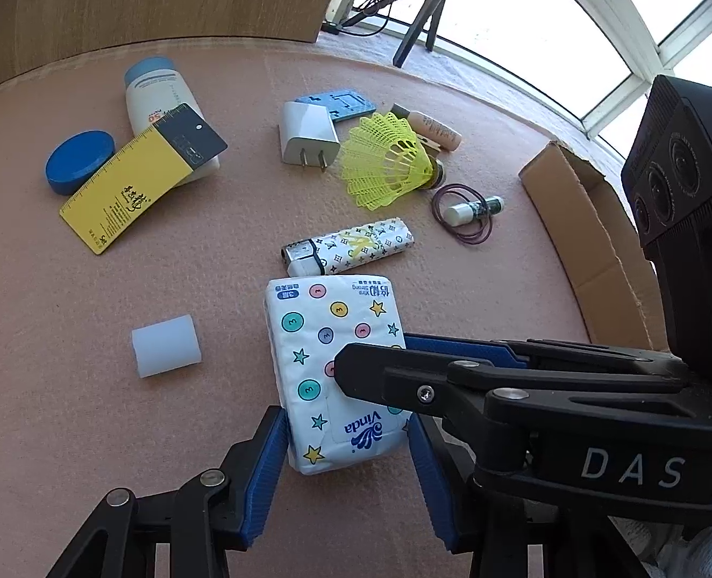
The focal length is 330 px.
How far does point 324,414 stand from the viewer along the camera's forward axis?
0.108 metres

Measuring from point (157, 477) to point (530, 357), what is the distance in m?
0.162

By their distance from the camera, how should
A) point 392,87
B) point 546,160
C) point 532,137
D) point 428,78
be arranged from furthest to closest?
point 532,137
point 428,78
point 392,87
point 546,160

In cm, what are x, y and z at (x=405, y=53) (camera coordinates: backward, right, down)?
(-36.7, 6.8, -32.6)

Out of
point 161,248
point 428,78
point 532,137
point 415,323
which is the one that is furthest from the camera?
point 532,137

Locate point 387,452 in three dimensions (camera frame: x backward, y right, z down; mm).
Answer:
(-112, 12, 60)

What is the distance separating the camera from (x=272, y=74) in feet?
0.855

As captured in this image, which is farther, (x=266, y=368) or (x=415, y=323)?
(x=415, y=323)

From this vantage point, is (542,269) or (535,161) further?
(535,161)

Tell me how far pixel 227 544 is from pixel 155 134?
0.655ft

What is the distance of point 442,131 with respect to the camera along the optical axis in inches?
11.10

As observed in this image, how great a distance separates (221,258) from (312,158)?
0.095m

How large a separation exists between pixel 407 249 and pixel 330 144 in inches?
3.38

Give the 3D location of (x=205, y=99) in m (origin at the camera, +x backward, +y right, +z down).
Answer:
(-0.215, -0.118, -0.157)

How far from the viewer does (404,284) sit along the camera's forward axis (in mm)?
199

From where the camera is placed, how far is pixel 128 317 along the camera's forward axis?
12.9cm

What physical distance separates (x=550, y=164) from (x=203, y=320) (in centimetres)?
35.3

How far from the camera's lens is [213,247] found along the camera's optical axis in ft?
0.532

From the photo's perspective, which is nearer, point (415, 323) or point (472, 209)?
point (415, 323)

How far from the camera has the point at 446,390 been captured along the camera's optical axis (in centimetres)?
7.7

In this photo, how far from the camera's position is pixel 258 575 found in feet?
0.322

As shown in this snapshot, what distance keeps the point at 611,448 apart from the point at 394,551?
13.9 centimetres

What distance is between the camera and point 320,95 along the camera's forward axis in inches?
9.98
